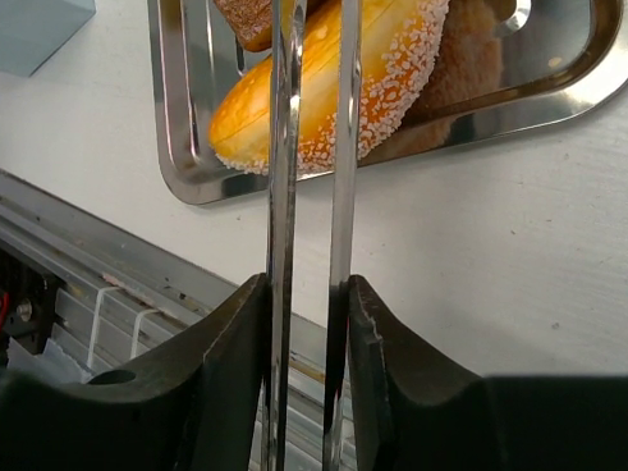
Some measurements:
For this photo, is the spot at pixel <137, 319> or the spot at pixel <389, 197> closer to the camera?
1: the spot at pixel <137, 319>
2: the spot at pixel <389, 197>
2
Not the pixel distance, the real one: how far is the spot at pixel <196, 234> from the spot at pixel <578, 343>?
1: 0.144 m
2: 0.215 m
2
At what distance from the camera does the spot at pixel <266, 356> appear?
1: 0.273 m
2: 0.139 m
3: 0.535 m
4: 1.048 m
2
Report the depth value at the spot at pixel <196, 284>.
1: 0.639 m
2: 1.301 m
3: 0.314 m
3
distance from camera to the spot at pixel <578, 343>?
1: 0.180 m
2: 0.125 m
3: 0.261 m
4: 0.086 m
1
